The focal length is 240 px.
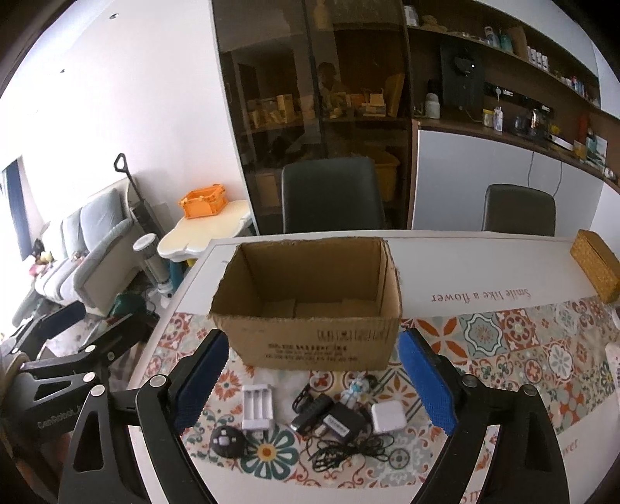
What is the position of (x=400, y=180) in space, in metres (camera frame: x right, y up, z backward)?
(0.453, 0.452, -1.127)

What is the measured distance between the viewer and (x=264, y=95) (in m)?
0.90

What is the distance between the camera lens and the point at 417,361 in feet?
0.29

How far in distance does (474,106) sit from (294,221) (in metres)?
1.22

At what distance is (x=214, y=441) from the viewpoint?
25.0 centimetres

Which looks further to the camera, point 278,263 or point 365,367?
point 278,263

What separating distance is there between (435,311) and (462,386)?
1.282ft

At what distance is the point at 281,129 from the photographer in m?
1.02

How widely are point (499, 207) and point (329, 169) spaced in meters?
0.62

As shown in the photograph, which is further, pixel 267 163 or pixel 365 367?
pixel 267 163

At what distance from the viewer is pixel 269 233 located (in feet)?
4.55

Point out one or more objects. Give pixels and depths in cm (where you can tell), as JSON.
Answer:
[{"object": "white battery charger", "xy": [257, 411], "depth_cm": 30.4}, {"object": "round black gadget", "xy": [228, 442], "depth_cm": 24.7}, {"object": "white cube charger", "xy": [388, 417], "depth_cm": 25.7}, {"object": "orange crate", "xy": [204, 206], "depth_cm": 138.5}, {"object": "woven box", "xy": [595, 264]}]

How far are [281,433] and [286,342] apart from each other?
0.474 feet

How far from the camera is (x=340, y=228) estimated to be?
3.032 ft

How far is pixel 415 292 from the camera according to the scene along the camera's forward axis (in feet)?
1.49

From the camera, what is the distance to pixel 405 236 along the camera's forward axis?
60.5cm

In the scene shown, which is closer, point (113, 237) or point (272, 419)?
point (272, 419)

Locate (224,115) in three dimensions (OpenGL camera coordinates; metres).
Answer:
(-0.564, 0.956, -1.210)
